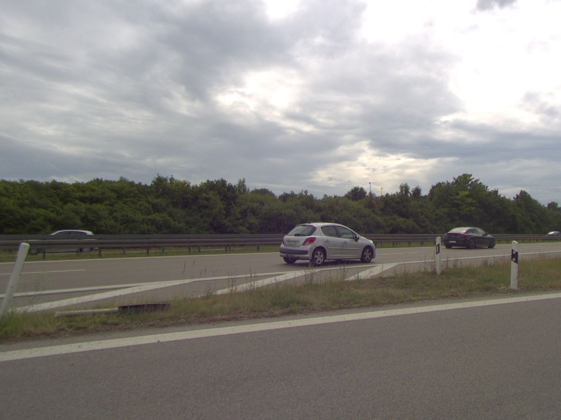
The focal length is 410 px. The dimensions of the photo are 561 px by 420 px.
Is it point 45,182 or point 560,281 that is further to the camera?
point 45,182

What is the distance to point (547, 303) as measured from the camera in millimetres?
7163

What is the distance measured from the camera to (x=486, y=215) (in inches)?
3036

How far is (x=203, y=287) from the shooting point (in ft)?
28.2

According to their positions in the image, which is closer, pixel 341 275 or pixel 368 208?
pixel 341 275

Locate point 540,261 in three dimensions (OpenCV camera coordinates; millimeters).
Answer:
(9515, 1814, 14495)

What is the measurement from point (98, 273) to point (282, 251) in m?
5.25

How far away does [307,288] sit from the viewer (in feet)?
27.1

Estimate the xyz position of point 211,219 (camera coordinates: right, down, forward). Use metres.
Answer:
(-6.91, 0.93, 41.38)

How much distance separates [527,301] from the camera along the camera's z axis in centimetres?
738

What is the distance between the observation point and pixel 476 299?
7402 millimetres

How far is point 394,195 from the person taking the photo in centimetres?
6697

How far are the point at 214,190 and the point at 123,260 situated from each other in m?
29.7

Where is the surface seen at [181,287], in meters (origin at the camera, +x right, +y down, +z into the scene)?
(-2.07, 1.56, 8.64)

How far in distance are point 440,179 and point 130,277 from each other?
247 ft

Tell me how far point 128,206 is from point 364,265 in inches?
1167

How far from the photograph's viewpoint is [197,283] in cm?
904

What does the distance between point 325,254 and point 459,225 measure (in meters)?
65.5

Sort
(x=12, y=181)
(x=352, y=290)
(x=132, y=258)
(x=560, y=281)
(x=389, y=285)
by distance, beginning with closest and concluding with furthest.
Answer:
(x=352, y=290) < (x=389, y=285) < (x=560, y=281) < (x=132, y=258) < (x=12, y=181)

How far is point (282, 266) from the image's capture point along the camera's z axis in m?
12.5

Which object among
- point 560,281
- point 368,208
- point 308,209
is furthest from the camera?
point 368,208

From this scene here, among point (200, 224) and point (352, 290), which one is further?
point (200, 224)

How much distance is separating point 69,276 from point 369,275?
24.0ft
